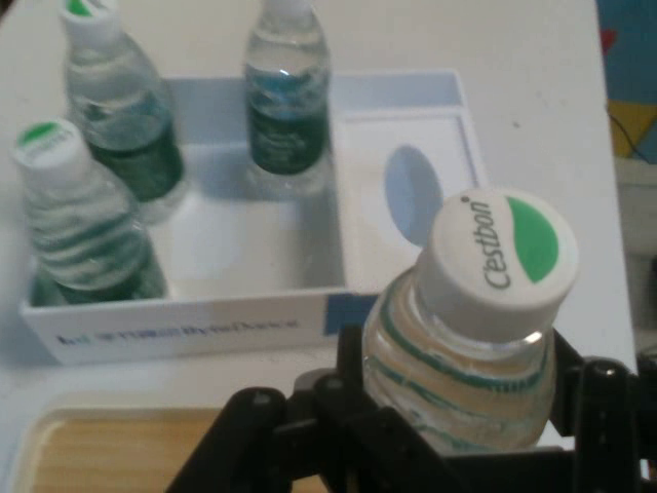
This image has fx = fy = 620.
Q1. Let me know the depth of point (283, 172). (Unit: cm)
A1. 47.6 cm

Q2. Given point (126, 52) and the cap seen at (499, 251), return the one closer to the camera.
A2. the cap seen at (499, 251)

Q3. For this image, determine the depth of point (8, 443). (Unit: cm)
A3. 39.4 cm

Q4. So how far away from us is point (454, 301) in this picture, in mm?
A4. 137 mm

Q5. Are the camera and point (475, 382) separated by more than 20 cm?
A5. nope

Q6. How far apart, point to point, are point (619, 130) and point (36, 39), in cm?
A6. 105.9 cm

